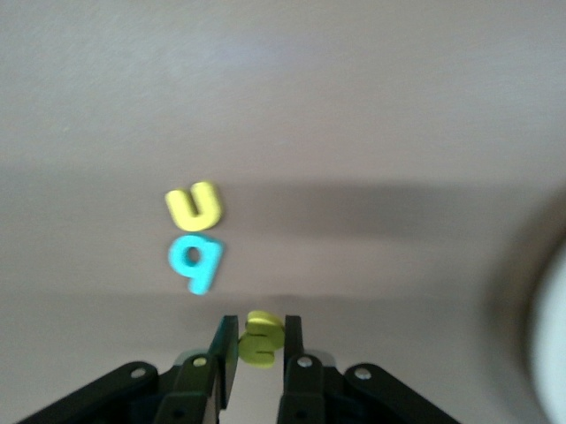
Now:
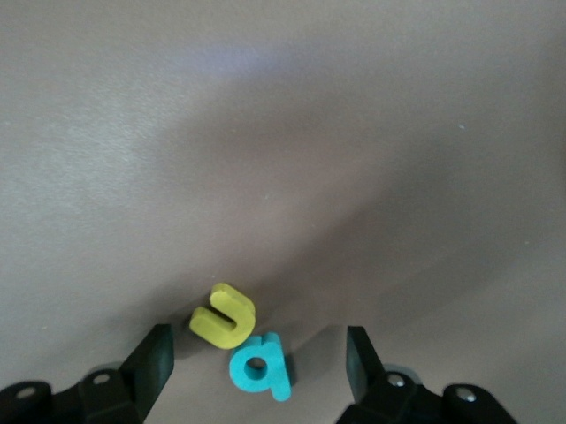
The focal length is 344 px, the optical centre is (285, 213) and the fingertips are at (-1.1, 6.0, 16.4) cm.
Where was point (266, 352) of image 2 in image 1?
[208, 249]
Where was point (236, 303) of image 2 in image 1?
[209, 200]
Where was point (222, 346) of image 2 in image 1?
[179, 224]
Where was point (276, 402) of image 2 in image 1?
[189, 291]
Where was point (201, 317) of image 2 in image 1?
[178, 195]
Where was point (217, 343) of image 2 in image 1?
[177, 220]
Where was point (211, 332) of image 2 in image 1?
[178, 210]
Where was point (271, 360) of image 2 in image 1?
[207, 258]
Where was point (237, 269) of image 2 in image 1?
[224, 178]
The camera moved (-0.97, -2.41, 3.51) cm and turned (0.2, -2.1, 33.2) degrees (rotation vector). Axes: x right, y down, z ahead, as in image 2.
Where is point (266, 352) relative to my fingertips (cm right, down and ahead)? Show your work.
Same point in image 1: (208, 249)
Lens distortion: small
With the camera's turn undone = (208, 249) rotated by (-0.2, 2.1, -33.2) degrees = (253, 282)
Disparity in y = 282 − 352 = -70 px
Pixels from centre = 282 − 213 = 69 px
Depth = (focal length × move down − pixels from centre × move ahead) / disparity = (344 × (-2.41) − 69 × 3.51) / (-70) = (-829.04 − 242.19) / (-70) = -1071.23 / (-70) = 15.3 cm
Right of the camera = (x − centre x) × depth / focal length = (266 − 285) × 15.3 / 344 = -0.8 cm
Down from the camera = (y − centre y) × depth / focal length = (352 − 213) × 15.3 / 344 = 6.2 cm
From the fingertips = (right, down, depth) − fingertips = (-0.8, 6.2, 15.3) − (-1.1, 6.0, 16.4) = (0.3, 0.2, -1.1) cm
Is that point where the fingertips would close? yes
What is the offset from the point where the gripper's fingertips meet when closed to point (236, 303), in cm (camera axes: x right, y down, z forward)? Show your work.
Same point in image 1: (209, 200)
Lens distortion: small
With the camera's turn undone = (209, 200) rotated by (-0.2, 2.1, -33.2) degrees = (227, 241)
Disparity in y = 241 − 303 = -62 px
Pixels from centre = 241 − 213 = 28 px
Depth = (focal length × move down − pixels from centre × move ahead) / disparity = (344 × (-2.41) − 28 × 3.51) / (-62) = (-829.04 − 98.28) / (-62) = -927.32 / (-62) = 15.0 cm
Right of the camera = (x − centre x) × depth / focal length = (236 − 285) × 15.0 / 344 = -2.1 cm
Down from the camera = (y − centre y) × depth / focal length = (303 − 213) × 15.0 / 344 = 3.9 cm
From the fingertips = (right, down, depth) − fingertips = (-2.1, 3.9, 15.0) − (-1.1, 6.0, 16.4) = (-1.0, -2.1, -1.4) cm
Is that point where the fingertips would close? no
